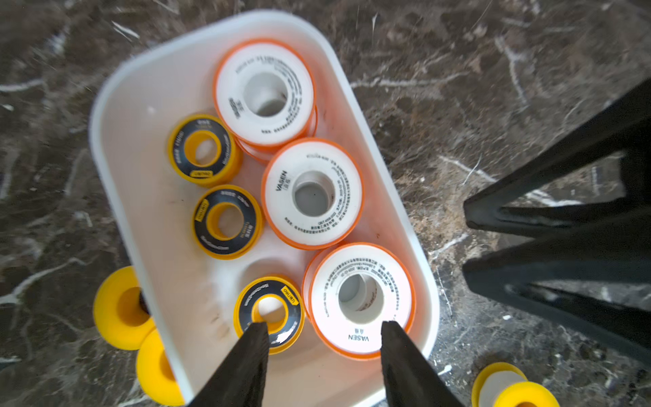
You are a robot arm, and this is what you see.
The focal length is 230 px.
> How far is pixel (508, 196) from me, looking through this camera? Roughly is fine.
around 110 millimetres
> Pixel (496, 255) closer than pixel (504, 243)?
yes
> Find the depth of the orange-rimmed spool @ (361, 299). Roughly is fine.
around 181 millimetres
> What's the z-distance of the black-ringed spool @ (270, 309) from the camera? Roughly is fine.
around 188 millimetres
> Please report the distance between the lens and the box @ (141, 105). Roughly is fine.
around 162 millimetres
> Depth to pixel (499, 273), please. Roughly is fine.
around 90 millimetres
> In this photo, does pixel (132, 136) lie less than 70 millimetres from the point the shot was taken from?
no
